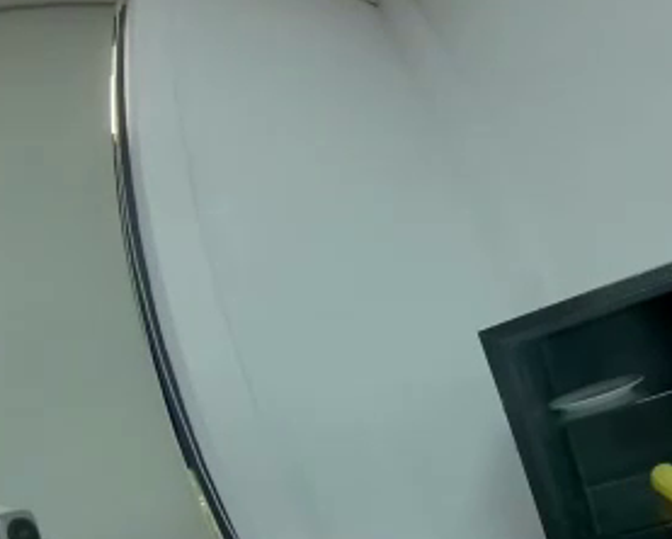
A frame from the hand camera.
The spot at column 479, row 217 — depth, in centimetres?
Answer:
129.1 cm.
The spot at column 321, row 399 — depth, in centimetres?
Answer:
72.0 cm.
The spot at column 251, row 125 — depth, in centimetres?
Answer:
95.9 cm.
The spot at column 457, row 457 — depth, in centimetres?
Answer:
79.4 cm.
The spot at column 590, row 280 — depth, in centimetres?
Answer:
95.1 cm.
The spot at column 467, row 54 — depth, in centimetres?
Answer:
132.8 cm.
